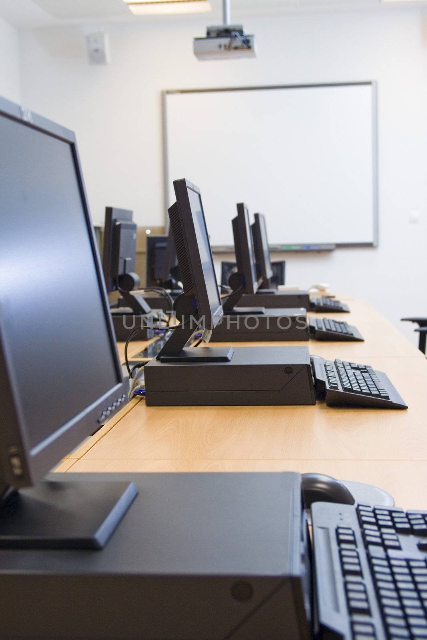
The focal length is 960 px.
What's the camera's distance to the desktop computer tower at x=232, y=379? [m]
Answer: Roughly 2.180 m.
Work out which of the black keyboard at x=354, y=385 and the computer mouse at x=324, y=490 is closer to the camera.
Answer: The computer mouse is closer.
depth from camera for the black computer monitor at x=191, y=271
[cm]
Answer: 211.7 cm from the camera.
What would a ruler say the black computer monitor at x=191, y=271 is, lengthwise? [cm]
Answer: I'd put the black computer monitor at x=191, y=271 at 39.6 cm.
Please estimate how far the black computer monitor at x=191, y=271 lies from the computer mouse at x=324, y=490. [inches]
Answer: Best guess: 27.8 in.
